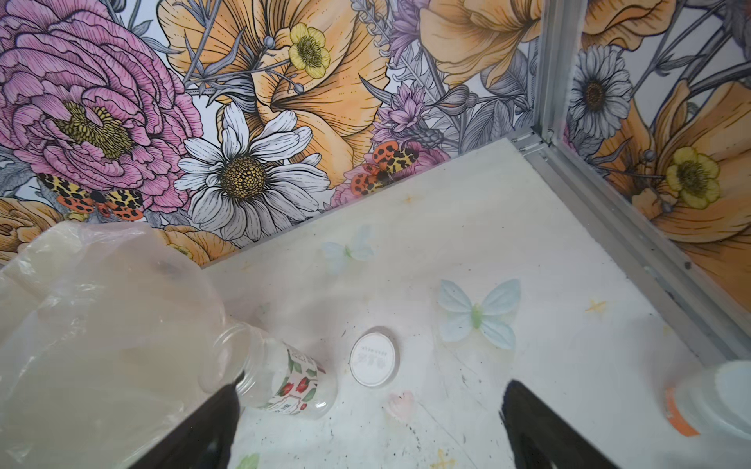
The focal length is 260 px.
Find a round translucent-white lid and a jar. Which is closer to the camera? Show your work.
Round translucent-white lid: at (374, 354), depth ≈ 34.7 cm
Jar: at (282, 383), depth ≈ 26.3 cm
Depths: 26.3 < 34.7
Closer to the camera: jar
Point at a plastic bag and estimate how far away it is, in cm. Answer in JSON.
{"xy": [113, 319], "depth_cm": 21.4}
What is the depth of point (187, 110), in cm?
43.2
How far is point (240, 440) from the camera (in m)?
0.364
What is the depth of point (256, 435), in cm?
35.9
